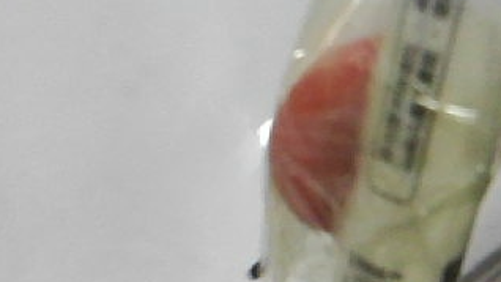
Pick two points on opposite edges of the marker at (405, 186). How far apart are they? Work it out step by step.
Real size ≈ 1.5 cm
Opposite edges: (357, 173), (478, 206)
Size in pixels = √((478 − 357)² + (206 − 173)²) = 125 px
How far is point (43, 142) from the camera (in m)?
0.171
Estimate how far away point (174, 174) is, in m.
0.180
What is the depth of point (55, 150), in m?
0.172
